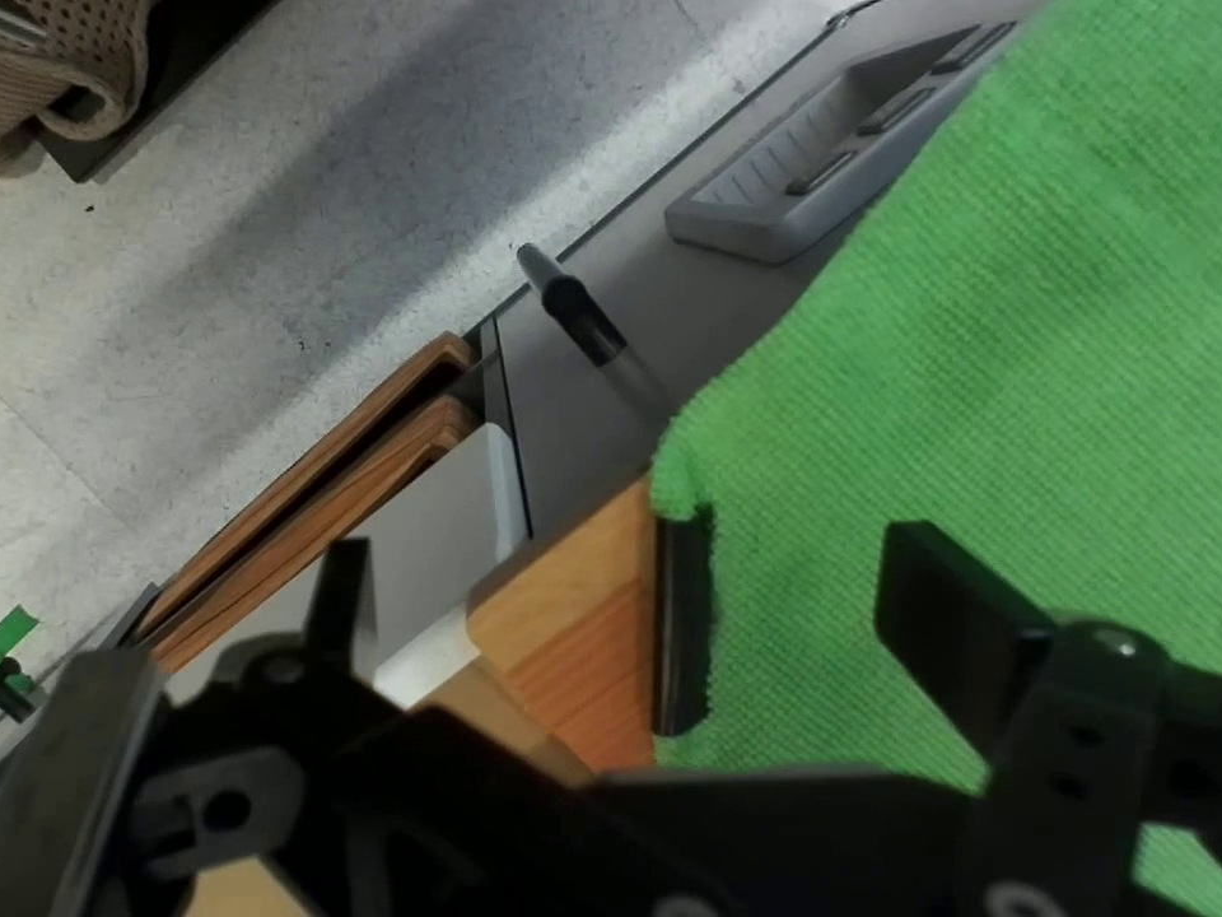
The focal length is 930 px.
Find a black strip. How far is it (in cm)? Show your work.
Position in the image: (682, 624)
Edge pixels: (683, 734), (686, 521)
Size in the image = sqrt((686 - 683)^2 + (734 - 521)^2) = 213 px
Actual size: about 4.7 cm
Depth = focal length * actual size / size in the image = 930 * 4.7 / 213 = 20.5 cm
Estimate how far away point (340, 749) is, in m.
0.092
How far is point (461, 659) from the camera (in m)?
0.218
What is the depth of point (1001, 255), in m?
0.178
